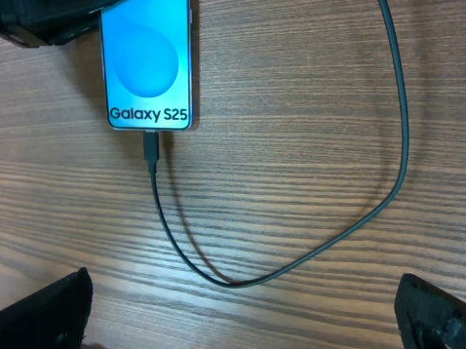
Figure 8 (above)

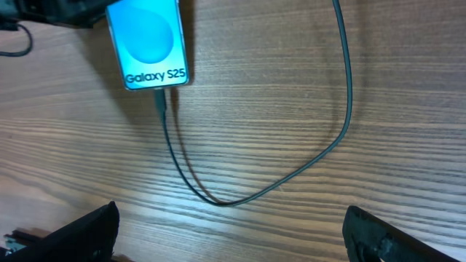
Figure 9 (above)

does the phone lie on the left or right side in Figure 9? left
